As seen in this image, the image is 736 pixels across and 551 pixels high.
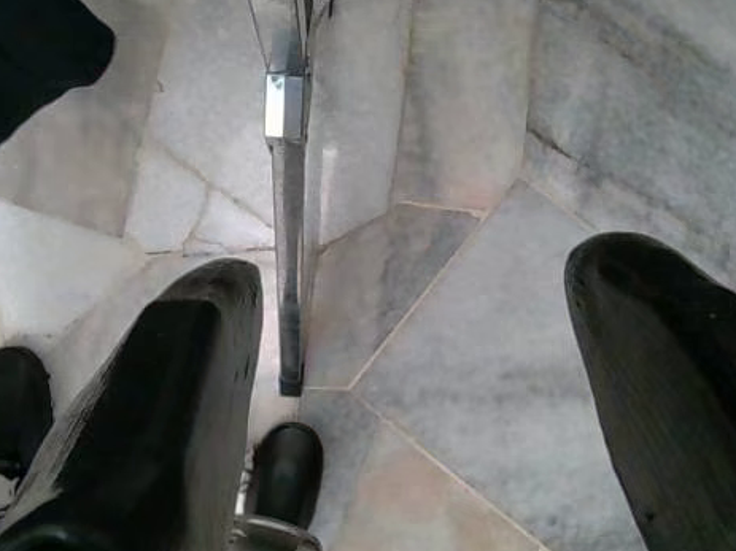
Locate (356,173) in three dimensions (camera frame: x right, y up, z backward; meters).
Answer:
(-0.013, 0.107, -0.679)

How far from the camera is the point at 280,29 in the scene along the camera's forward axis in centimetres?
25.2

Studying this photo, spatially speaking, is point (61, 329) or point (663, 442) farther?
point (61, 329)

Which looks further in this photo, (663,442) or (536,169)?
(536,169)

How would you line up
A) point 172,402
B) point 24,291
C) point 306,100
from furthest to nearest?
point 24,291
point 306,100
point 172,402

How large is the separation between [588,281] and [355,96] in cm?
62.4

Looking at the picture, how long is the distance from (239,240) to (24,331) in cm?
24.3

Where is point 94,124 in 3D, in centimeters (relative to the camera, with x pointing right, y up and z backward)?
(-29.2, 16.1, -66.5)

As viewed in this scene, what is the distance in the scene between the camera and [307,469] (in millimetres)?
634

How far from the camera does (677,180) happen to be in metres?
0.703

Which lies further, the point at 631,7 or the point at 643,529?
the point at 631,7

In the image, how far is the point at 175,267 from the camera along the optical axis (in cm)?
66.1

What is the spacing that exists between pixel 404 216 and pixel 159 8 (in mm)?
348

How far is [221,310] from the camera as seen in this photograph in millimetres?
75

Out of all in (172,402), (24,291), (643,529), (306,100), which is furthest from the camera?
(24,291)

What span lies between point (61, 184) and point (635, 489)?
0.689 meters

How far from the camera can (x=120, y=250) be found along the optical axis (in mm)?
659

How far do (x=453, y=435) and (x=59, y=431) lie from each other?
63.4 centimetres

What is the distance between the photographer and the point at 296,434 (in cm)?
64.5

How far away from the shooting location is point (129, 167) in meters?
0.664

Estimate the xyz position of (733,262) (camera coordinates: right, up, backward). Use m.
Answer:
(0.382, 0.013, -0.702)

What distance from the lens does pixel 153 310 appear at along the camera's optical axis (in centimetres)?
7.4

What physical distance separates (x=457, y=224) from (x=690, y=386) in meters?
0.619
